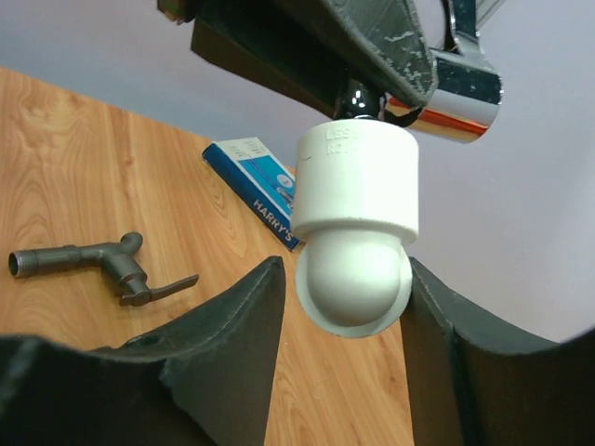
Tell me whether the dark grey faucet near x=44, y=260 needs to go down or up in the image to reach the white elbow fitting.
up
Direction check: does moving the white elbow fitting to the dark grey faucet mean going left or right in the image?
left
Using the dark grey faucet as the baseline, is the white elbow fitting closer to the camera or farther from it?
closer
